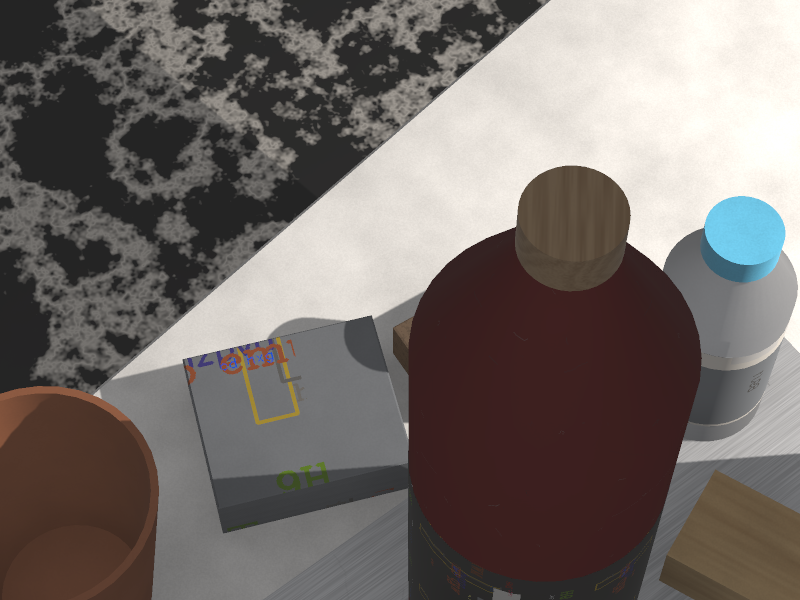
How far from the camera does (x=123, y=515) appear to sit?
78.8cm

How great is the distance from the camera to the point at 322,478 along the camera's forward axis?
31.32 inches

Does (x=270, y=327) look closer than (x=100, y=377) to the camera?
Yes

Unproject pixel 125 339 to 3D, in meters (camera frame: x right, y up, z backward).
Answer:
(-0.232, -0.033, -1.666)

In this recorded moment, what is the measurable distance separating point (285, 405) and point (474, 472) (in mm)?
241

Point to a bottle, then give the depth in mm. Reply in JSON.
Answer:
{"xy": [734, 309], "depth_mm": 746}

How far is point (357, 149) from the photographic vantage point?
5.770 ft

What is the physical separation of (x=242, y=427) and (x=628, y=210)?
319 millimetres

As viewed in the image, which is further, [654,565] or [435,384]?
[654,565]

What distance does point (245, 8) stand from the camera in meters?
1.836

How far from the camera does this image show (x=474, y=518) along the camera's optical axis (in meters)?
0.609

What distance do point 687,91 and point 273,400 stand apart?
0.257 meters

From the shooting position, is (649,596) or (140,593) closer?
(140,593)

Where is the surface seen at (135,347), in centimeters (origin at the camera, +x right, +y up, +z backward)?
(-22.3, -4.0, -166.2)

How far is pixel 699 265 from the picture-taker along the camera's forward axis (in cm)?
74.7

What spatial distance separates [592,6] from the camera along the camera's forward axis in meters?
0.945

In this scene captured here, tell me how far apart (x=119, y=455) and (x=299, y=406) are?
3.56 inches

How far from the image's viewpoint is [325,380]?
0.817 metres
